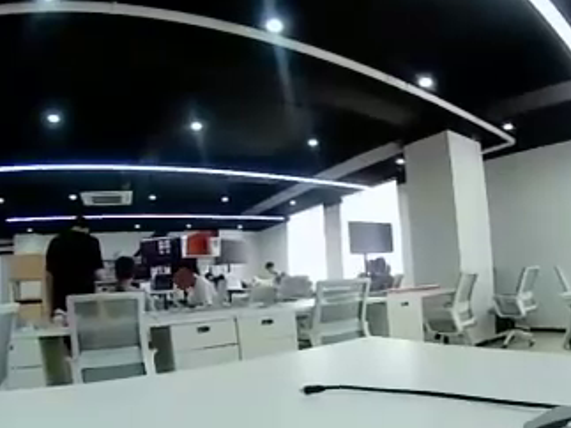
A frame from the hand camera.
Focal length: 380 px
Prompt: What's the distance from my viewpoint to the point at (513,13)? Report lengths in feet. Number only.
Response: 7.8

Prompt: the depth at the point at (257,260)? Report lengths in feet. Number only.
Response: 21.1

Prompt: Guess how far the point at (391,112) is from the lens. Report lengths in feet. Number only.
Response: 14.2

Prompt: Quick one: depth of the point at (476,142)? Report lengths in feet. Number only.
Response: 14.1

